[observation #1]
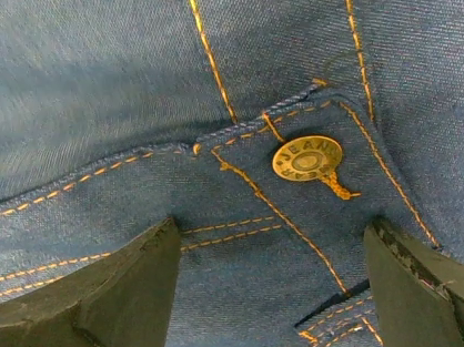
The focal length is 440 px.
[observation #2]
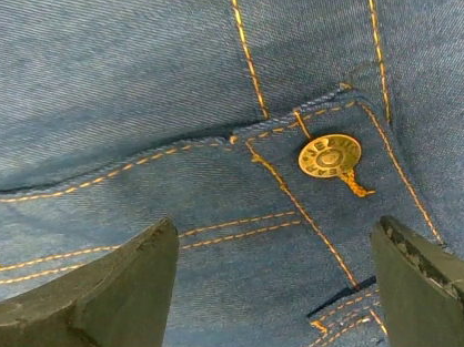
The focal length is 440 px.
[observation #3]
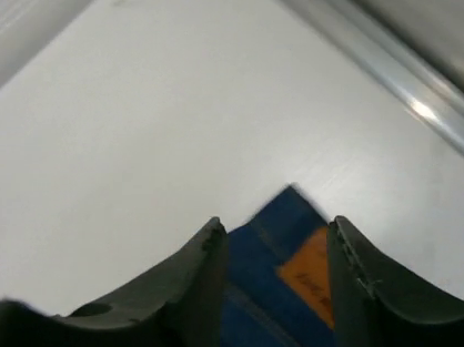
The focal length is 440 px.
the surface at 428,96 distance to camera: 35.9 cm
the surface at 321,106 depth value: 37.1 cm
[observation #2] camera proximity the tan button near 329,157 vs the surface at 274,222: The tan button near 329,157
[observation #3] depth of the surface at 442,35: 34.0 cm
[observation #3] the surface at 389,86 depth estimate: 36.7 cm
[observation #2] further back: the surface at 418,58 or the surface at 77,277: The surface at 418,58
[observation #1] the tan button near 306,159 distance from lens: 12.7 cm
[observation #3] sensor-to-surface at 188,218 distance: 38.2 cm
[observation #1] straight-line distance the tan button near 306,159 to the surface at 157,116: 4.4 cm
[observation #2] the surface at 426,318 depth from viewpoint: 9.3 cm
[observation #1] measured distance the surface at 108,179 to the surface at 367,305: 10.2 cm
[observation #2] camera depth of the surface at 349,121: 13.4 cm
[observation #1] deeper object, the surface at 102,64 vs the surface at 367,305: The surface at 367,305
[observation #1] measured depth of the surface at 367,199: 13.4 cm
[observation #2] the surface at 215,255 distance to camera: 17.4 cm
